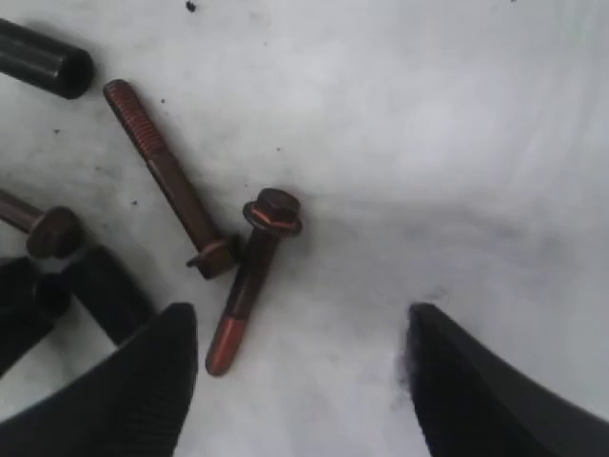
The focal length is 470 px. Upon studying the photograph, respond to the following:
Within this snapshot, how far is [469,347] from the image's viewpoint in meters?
0.094

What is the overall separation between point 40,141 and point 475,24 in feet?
0.547

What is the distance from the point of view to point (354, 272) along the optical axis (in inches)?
6.73

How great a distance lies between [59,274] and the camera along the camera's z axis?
19.1 centimetres

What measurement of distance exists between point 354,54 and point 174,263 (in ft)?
0.342

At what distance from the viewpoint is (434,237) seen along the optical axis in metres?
0.162

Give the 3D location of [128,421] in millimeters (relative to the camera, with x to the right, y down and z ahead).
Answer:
(-28, 34, 75)

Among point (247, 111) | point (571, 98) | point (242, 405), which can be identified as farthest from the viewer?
point (242, 405)

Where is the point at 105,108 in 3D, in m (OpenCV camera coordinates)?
(-0.077, -0.038, 0.179)

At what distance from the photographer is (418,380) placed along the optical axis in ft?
0.365

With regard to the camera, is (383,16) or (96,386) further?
(383,16)

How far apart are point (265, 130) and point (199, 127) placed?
0.084 feet

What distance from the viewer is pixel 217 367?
0.182 metres

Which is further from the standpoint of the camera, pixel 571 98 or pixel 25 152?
pixel 25 152

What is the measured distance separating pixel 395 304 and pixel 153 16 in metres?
0.135

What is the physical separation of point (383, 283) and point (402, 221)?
0.024 meters

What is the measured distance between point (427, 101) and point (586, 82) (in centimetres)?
4.7

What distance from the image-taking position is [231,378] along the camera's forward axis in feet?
0.625

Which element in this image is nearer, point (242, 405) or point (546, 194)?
point (546, 194)

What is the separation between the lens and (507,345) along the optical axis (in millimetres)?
164

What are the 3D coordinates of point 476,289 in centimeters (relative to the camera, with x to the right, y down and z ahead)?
(5.9, 2.8, 16.3)

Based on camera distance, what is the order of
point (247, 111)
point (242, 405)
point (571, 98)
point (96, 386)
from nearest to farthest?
1. point (96, 386)
2. point (571, 98)
3. point (247, 111)
4. point (242, 405)

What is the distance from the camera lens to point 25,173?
0.192 m
